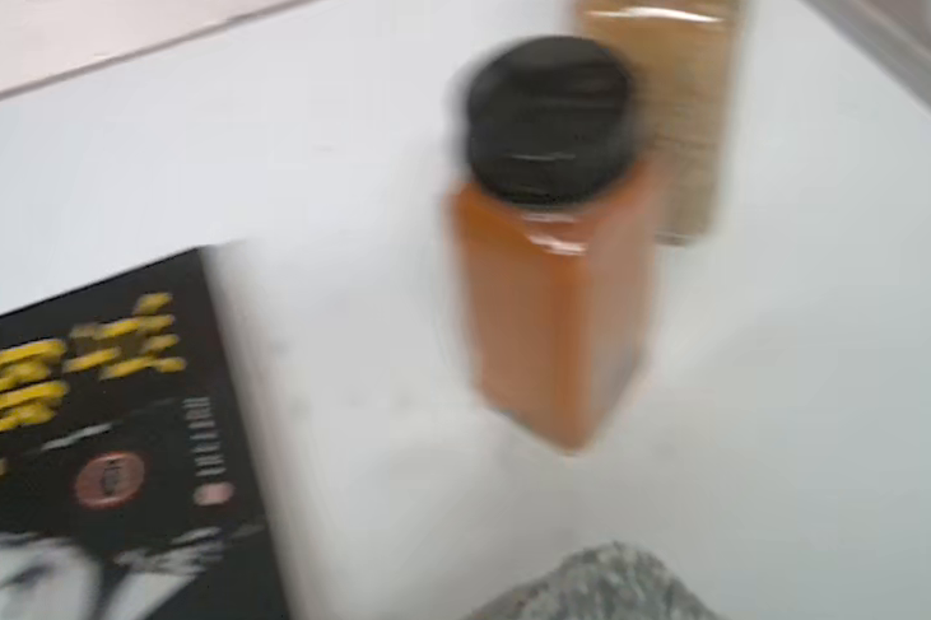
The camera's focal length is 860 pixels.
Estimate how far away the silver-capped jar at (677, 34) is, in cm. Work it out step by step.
Physical size ≈ 4.7 cm
Edge pixels: (571, 21), (739, 43)
Size in pixels = √((739 - 571)² + (43 - 21)²) = 169 px
Depth = focal length × physical size / size in pixels = 860 × 4.7 / 169 = 23.9 cm
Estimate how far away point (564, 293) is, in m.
0.199
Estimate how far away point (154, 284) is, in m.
0.287
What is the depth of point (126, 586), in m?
0.222
